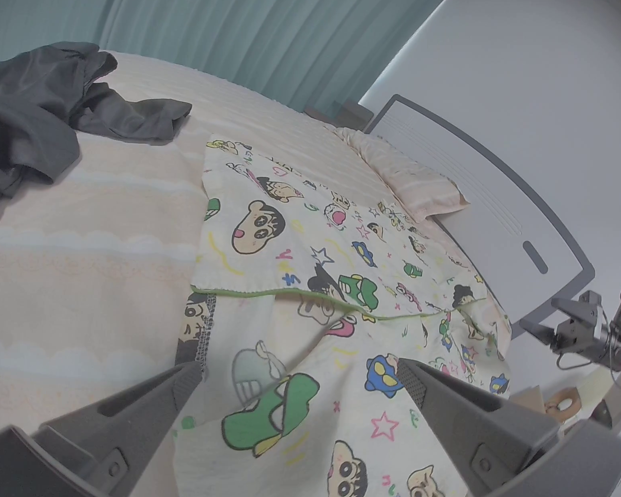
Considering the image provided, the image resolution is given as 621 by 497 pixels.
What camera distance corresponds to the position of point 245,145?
0.277 metres

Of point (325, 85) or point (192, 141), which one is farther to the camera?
point (325, 85)

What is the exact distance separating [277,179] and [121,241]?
0.662 feet

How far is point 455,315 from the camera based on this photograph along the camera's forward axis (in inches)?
12.53

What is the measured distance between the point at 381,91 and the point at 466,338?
1698 mm

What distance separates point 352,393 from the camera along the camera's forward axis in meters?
0.123

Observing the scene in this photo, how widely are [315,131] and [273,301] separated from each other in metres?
0.851

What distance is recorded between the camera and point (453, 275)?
367 mm

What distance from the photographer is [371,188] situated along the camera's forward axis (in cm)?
60.0

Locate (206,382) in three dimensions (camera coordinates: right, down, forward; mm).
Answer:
(-53, 68, 85)

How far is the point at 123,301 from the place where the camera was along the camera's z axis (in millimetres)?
87

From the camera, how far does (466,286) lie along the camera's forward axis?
1.118 feet

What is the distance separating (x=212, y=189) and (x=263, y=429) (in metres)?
0.190

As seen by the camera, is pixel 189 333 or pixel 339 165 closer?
pixel 189 333

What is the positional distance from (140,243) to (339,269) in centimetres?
18.0

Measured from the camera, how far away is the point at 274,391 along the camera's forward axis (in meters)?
0.096

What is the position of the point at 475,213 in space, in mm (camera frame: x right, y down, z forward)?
(770, -174, 815)

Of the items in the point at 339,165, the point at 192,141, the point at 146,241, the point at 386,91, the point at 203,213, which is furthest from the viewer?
the point at 386,91

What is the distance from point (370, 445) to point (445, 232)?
41.36 inches

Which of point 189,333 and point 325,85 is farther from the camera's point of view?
point 325,85

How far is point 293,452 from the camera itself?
81 millimetres

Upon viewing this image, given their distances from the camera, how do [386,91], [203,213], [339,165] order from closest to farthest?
[203,213] → [339,165] → [386,91]

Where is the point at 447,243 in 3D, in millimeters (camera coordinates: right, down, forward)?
(586, -28, 802)
